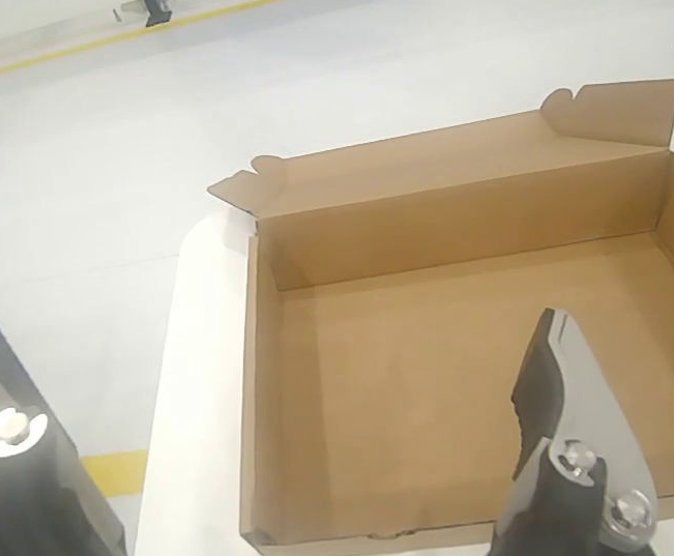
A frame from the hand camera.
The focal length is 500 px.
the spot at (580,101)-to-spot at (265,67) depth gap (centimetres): 172
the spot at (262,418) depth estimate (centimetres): 28
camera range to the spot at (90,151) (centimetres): 202
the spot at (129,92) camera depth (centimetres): 230
